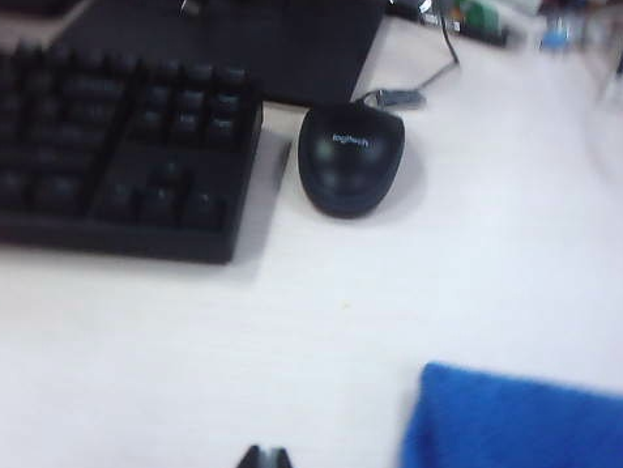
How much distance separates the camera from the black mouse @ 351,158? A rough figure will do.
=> 32cm.
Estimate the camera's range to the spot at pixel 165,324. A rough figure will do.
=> 26cm.
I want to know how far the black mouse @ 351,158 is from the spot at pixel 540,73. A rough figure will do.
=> 27cm.
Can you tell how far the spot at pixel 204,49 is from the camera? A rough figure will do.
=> 45cm.
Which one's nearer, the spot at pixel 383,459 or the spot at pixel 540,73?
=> The spot at pixel 383,459.
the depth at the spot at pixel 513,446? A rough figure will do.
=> 21cm.
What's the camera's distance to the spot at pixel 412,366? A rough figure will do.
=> 26cm.
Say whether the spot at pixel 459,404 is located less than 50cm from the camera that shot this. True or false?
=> True.
